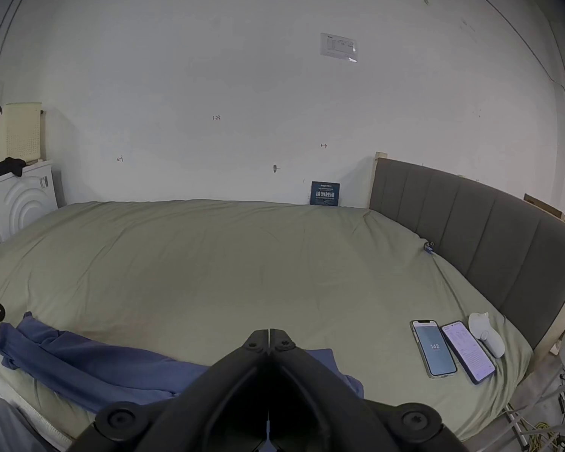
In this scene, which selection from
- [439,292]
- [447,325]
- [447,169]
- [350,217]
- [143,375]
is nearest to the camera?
[143,375]

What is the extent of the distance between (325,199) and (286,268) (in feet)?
2.77

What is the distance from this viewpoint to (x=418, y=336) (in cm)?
34.9

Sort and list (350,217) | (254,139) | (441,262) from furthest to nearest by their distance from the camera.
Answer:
(254,139) > (350,217) > (441,262)

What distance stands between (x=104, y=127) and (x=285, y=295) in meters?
1.49

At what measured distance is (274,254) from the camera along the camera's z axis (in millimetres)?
619

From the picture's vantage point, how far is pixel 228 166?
1.18 m

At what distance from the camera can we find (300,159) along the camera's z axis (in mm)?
1211

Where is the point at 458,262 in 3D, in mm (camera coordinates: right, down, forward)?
(567, 103, 535)

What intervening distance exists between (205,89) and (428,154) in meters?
1.49

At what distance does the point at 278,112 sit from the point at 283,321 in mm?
1087

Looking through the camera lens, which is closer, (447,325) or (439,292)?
(447,325)

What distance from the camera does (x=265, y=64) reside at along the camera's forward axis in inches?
38.96

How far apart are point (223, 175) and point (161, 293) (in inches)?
35.70

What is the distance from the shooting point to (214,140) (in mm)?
1119

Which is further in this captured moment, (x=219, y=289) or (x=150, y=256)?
(x=150, y=256)

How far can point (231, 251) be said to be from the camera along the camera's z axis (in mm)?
608

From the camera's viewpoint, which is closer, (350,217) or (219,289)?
(219,289)

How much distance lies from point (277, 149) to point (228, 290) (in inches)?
36.83

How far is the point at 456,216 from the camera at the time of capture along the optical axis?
0.57 m

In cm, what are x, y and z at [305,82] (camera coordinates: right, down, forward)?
(14.2, -81.2, 104.9)

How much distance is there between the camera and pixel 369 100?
1.10 metres

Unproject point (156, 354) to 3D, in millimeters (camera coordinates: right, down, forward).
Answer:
(-202, 205, 264)
